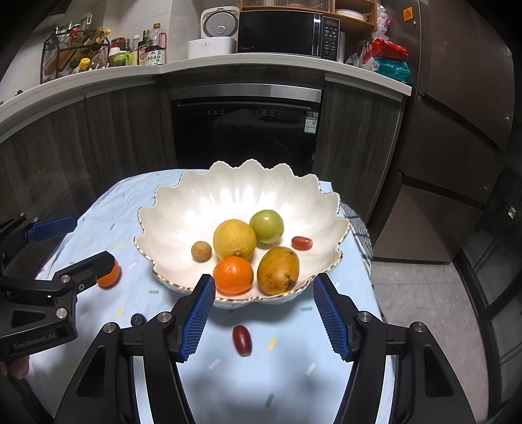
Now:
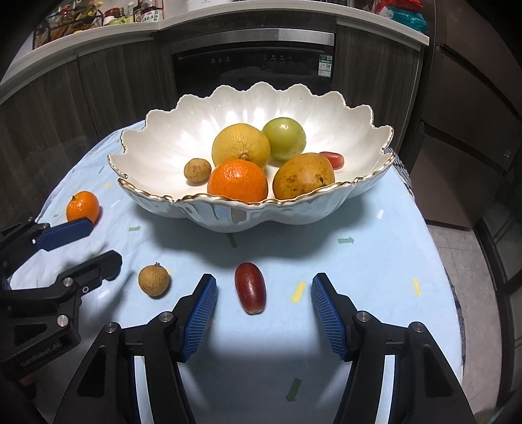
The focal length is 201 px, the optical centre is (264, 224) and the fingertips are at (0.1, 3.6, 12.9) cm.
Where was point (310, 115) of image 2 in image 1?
[289, 197]
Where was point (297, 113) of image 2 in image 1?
[278, 193]
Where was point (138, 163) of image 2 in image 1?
[155, 241]
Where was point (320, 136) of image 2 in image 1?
[296, 216]
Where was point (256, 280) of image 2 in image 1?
[245, 337]
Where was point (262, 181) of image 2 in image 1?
[250, 274]
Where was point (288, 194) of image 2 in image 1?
[266, 286]
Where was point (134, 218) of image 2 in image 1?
[152, 282]
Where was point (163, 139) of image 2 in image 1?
[171, 216]
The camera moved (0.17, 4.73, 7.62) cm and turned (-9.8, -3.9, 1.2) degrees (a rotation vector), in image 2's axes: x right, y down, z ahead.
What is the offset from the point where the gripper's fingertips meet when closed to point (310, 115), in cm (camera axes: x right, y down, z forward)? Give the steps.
In image 1: (289, 197)
Lens distortion: too large to triangulate
Estimated depth ~ 25.5 cm
Right of the camera ~ 6.7 cm
Down from the camera ~ -15.7 cm
Offset = (right, down, depth) - fingertips = (6.7, -15.7, 25.5) - (0.1, 3.6, 12.9) = (6.6, -19.3, 12.6) cm
Would closing now pinch that exact spot? no
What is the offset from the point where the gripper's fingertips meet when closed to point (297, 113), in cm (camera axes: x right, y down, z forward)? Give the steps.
In image 1: (278, 193)
Lens distortion: too large to triangulate
Estimated depth ~ 26.5 cm
Right of the camera ~ 4.9 cm
Down from the camera ~ -16.6 cm
Offset = (right, down, depth) - fingertips = (4.9, -16.6, 26.5) - (0.1, 3.6, 12.9) = (4.8, -20.2, 13.6) cm
Would closing now pinch that exact spot? no
